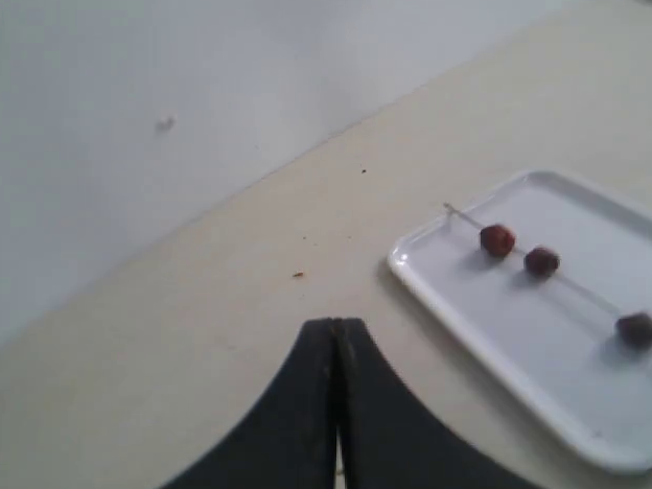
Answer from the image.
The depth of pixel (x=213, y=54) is 21.8 inches.
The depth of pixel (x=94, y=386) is 19.3 inches.
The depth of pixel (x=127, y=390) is 18.5 inches.
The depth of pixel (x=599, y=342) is 13.7 inches.
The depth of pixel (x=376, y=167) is 23.6 inches.
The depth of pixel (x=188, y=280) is 21.9 inches.
